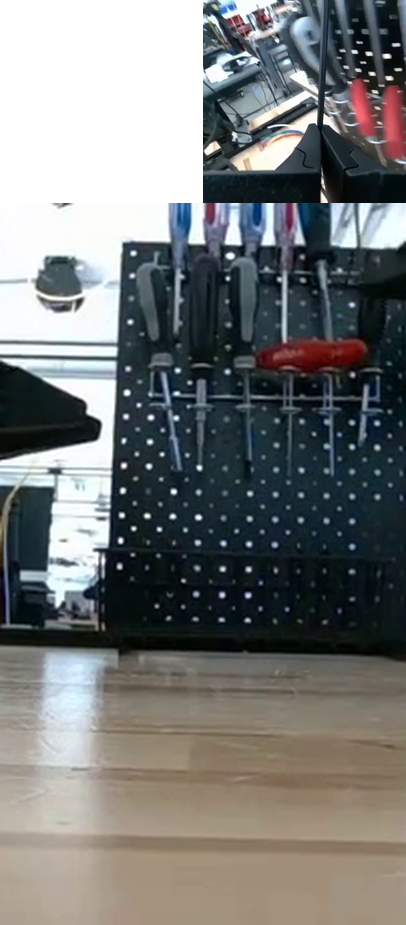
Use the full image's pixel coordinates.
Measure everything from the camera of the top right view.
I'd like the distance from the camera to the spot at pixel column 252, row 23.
The spot at pixel column 252, row 23 sits about 2413 mm away.
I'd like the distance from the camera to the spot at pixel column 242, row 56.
The spot at pixel column 242, row 56 sits about 1158 mm away.
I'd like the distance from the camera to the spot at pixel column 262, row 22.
The spot at pixel column 262, row 22 sits about 2474 mm away.
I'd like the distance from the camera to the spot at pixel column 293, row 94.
The spot at pixel column 293, row 94 sits about 2833 mm away.
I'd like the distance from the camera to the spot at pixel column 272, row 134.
The spot at pixel column 272, row 134 sits about 684 mm away.
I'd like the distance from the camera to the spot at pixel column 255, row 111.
The spot at pixel column 255, row 111 sits about 2581 mm away.
